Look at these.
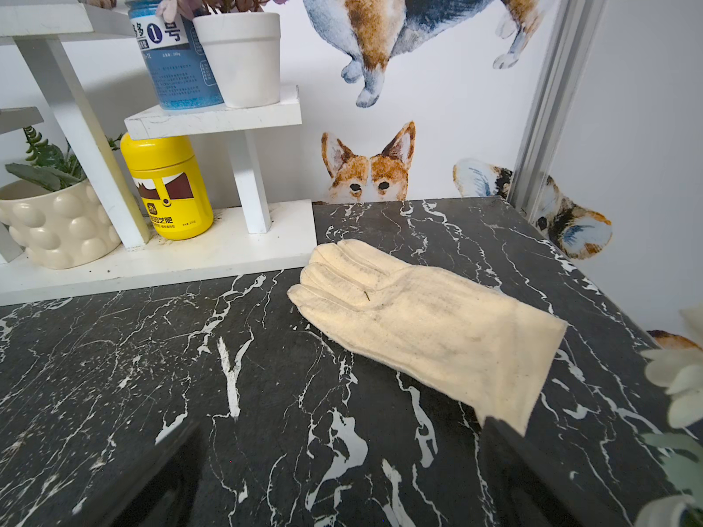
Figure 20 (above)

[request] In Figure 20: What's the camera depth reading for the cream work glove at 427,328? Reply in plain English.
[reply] That's 25 centimetres.
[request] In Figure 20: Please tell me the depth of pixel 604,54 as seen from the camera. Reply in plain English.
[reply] 39 centimetres or so.
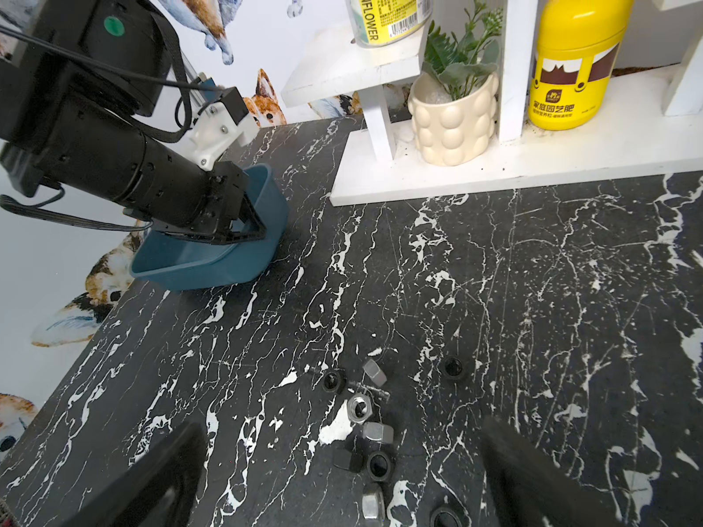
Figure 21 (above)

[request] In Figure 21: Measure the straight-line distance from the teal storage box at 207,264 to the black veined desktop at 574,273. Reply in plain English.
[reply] Roughly 39 centimetres.
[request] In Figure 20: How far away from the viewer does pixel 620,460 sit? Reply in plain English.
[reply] 18 centimetres or so.
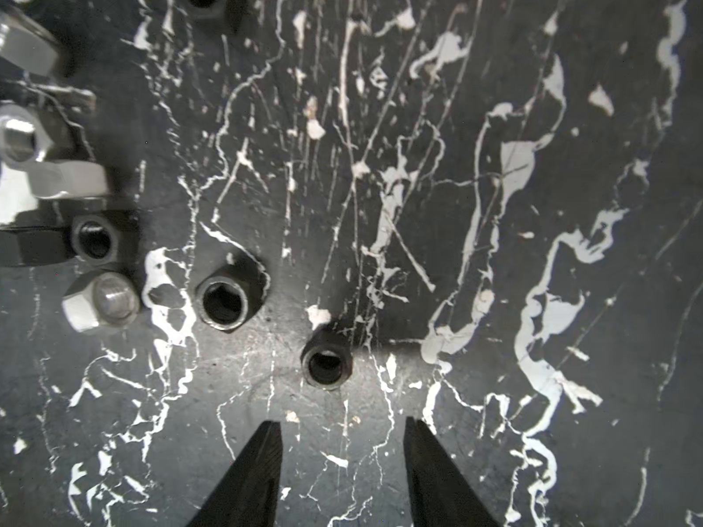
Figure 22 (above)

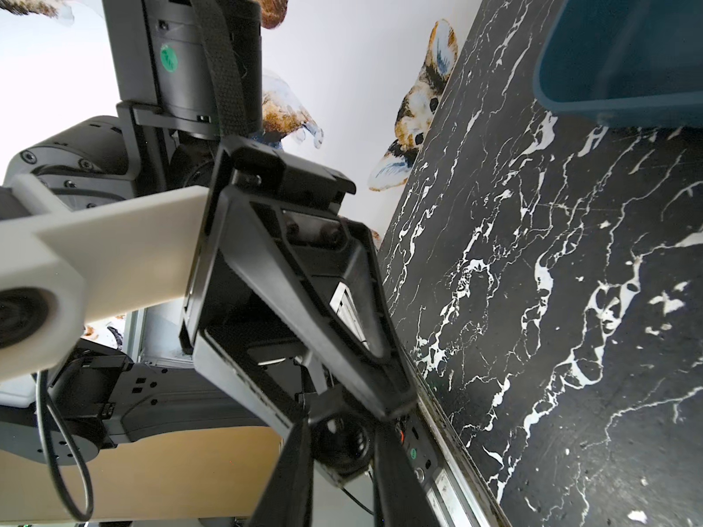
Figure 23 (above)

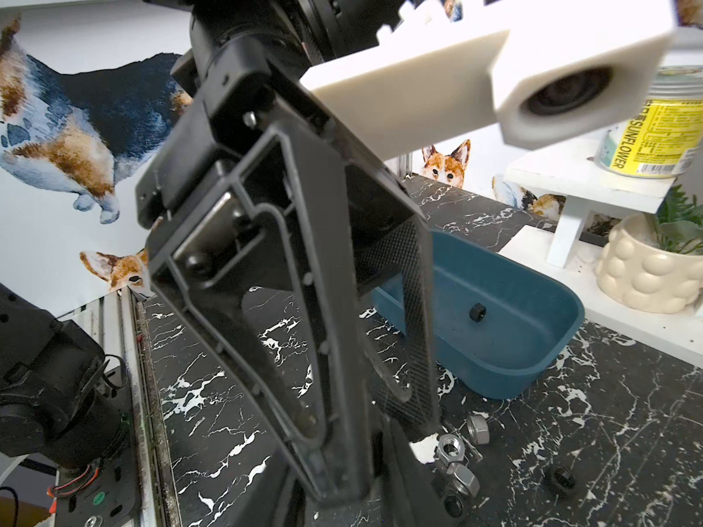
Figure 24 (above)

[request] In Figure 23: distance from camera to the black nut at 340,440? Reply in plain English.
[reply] 9 centimetres.
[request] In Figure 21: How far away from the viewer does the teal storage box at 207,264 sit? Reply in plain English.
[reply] Estimated at 35 centimetres.
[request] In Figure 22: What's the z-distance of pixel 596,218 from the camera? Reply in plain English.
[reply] Looks like 12 centimetres.
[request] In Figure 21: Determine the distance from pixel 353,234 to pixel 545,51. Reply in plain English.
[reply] Straight line: 28 centimetres.
